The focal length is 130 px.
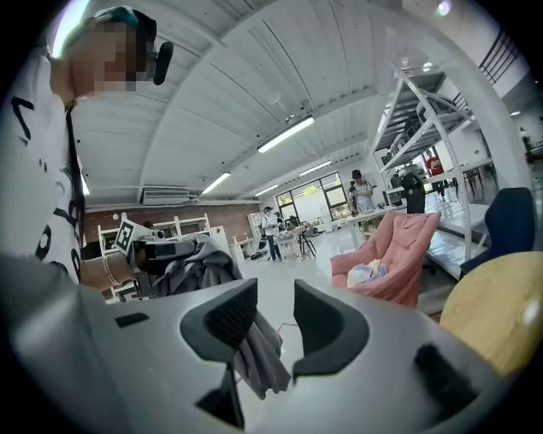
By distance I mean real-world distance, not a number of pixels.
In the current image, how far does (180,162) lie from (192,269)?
3107 millimetres

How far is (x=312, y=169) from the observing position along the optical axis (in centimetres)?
417.2

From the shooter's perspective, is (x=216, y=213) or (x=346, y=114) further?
(x=216, y=213)

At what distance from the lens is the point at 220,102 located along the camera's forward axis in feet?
4.554

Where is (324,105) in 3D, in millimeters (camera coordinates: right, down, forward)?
(975, -2080, 1825)

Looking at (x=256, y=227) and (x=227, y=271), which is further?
(x=256, y=227)

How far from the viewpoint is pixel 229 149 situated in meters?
2.543

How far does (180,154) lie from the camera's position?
2095 mm

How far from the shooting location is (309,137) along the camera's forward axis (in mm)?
2867

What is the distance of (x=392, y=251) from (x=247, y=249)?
15.466ft

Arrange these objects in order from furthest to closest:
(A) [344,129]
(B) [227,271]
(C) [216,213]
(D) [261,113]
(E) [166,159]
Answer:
(C) [216,213] > (A) [344,129] > (E) [166,159] > (D) [261,113] > (B) [227,271]

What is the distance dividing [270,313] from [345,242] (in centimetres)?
285.5

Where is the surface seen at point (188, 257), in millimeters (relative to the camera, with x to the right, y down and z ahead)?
(-138, 68, 189)

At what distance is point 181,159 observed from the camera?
88.67 inches

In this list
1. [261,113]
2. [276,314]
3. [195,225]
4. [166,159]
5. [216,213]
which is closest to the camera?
[276,314]

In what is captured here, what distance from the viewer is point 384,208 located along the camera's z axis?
1.778m

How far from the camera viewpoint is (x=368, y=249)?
92.0 centimetres

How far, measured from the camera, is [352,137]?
10.209ft

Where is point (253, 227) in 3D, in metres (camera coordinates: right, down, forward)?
(-0.677, 0.403, 4.812)

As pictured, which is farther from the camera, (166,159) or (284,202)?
(284,202)

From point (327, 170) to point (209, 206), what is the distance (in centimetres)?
458.4

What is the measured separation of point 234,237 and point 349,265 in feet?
14.468

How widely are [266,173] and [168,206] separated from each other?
348.4cm
